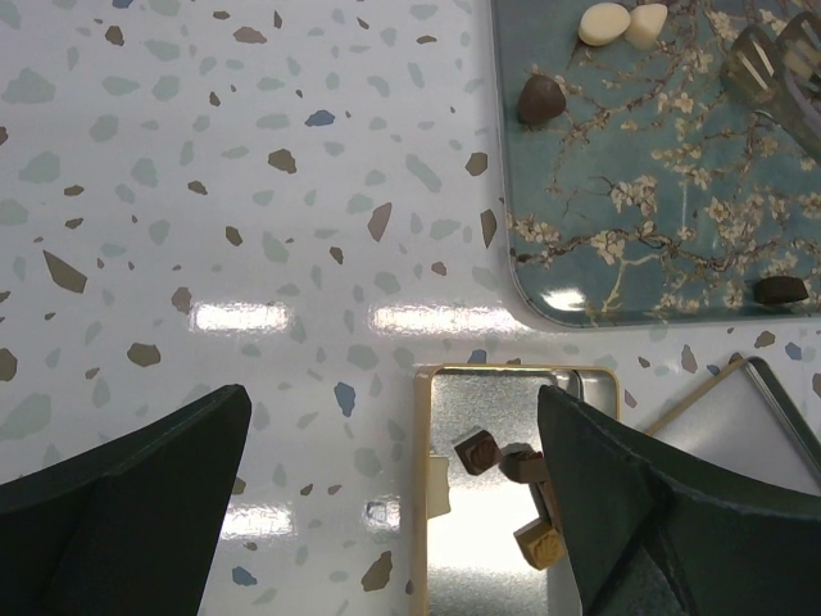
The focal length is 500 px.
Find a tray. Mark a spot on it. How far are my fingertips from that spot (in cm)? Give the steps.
Where the fingertips would meet: at (391, 395), depth ≈ 14.8 cm
Tray: at (657, 198), depth ≈ 35.7 cm
Ahead = object depth - fingertip depth = 35.7 - 14.8 = 20.9 cm
Right of the fingertips ≈ 18.0 cm
Down from the fingertips ≈ -10.6 cm
Total distance = √(ahead² + right² + down²) = √(20.9² + 18.0² + (-10.6)²) = 29.5 cm
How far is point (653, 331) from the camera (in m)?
0.353
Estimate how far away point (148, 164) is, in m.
0.307
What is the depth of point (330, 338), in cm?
31.5
